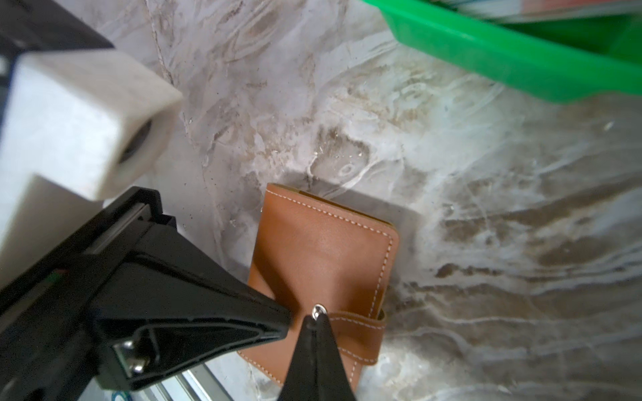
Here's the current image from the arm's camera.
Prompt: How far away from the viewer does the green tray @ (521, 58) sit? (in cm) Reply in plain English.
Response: The green tray @ (521, 58) lies at roughly 6.0cm from the camera.

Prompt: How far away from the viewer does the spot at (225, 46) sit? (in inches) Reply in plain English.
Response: The spot at (225, 46) appears at a camera distance of 6.5in.

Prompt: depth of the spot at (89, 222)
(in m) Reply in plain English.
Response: The estimated depth of the spot at (89, 222) from the camera is 0.103m.

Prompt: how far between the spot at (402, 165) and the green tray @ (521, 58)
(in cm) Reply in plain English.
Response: As the crow flies, the spot at (402, 165) to the green tray @ (521, 58) is 5.6cm.

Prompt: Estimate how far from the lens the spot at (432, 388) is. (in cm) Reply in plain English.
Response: The range from the camera to the spot at (432, 388) is 10.7cm.

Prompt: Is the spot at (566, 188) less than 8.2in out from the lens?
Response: Yes.

